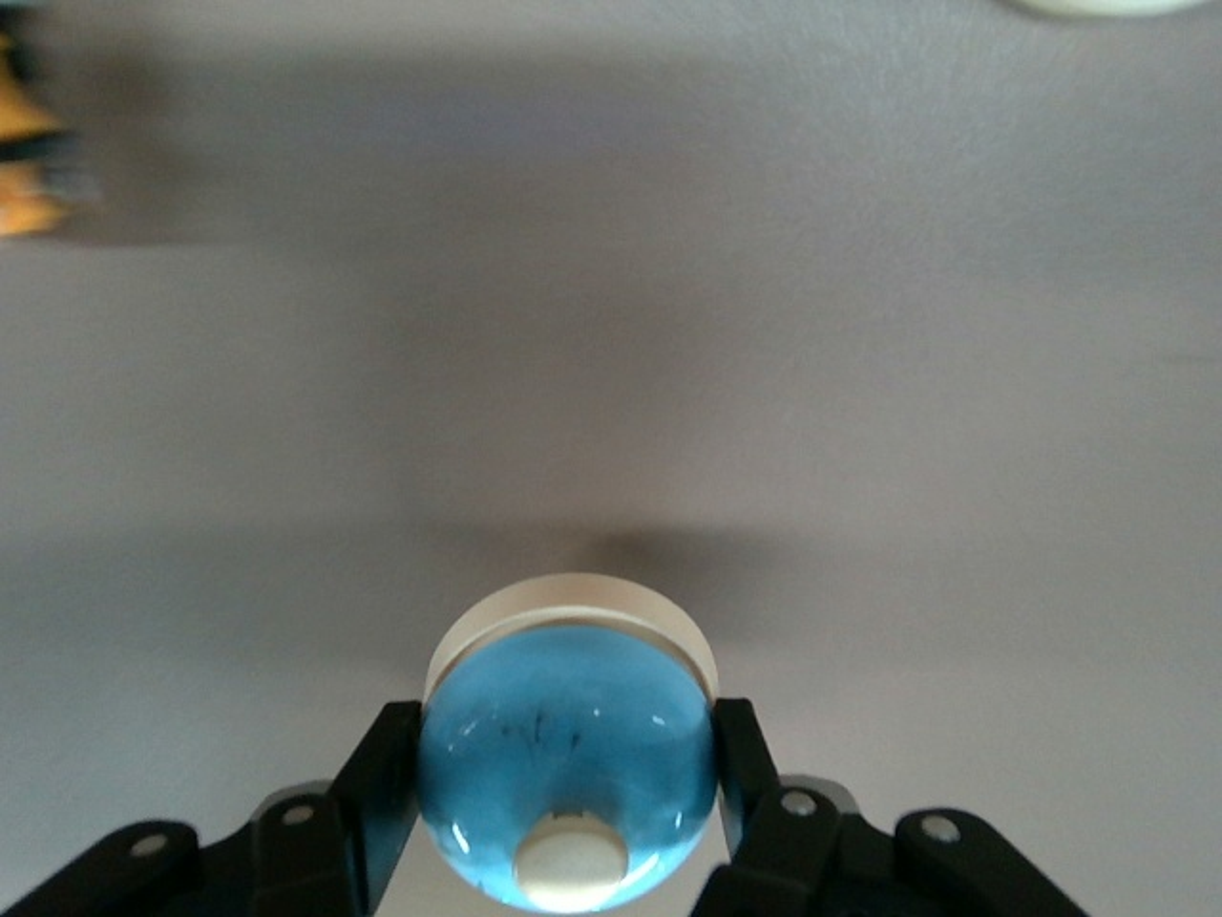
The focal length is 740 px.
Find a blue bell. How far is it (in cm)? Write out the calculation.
Location: (568, 763)
Endpoints: (421, 741), (713, 746)
Span in pixels = √((713 − 421)² + (746 − 741)²) = 292 px
Actual span ≈ 5.3 cm
Depth = focal length × actual span / span in pixels = 740 × 5.3 / 292 = 13.4 cm
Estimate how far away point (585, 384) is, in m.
0.16
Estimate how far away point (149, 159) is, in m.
0.14
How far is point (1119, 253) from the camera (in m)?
0.14
